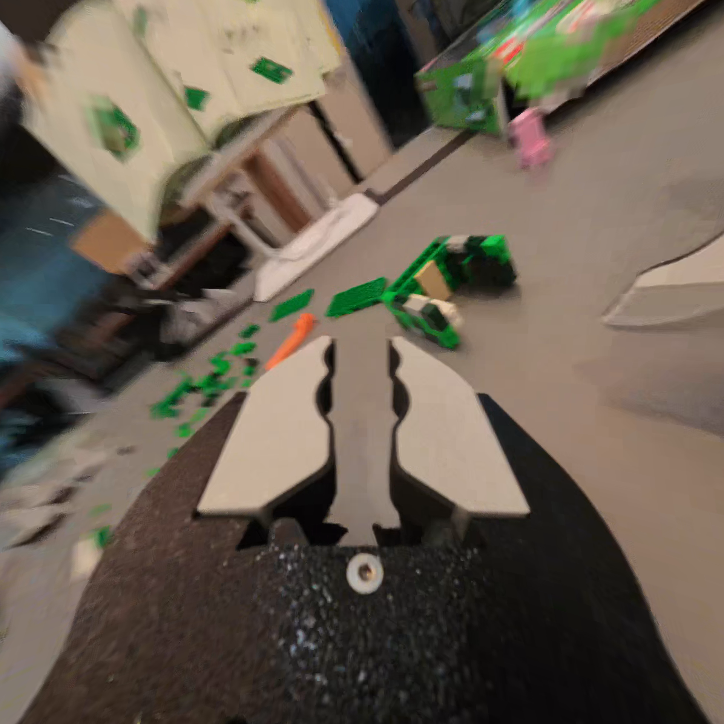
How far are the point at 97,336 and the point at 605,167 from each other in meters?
5.605

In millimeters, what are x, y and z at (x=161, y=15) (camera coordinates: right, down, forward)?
(-213, -367, 322)

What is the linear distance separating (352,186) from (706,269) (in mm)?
3930

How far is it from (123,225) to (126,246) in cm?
10.3

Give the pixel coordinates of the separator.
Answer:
(292, 344)

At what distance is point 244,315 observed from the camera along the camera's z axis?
0.487 meters

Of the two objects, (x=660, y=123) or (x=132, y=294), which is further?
(x=132, y=294)

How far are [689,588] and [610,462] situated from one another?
0.039m

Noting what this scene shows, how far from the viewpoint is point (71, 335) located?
13.507 ft

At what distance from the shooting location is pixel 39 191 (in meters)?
3.149

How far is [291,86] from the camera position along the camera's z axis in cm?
34.2

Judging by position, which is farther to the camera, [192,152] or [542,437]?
[192,152]

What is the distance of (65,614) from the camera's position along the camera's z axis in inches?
9.86

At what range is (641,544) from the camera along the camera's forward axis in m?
0.099

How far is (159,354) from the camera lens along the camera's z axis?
1.685 feet

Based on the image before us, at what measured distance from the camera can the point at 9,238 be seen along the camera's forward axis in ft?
10.894

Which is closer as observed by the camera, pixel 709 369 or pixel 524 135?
pixel 709 369

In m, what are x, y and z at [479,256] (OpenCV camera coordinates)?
(0.075, -0.067, 0.194)
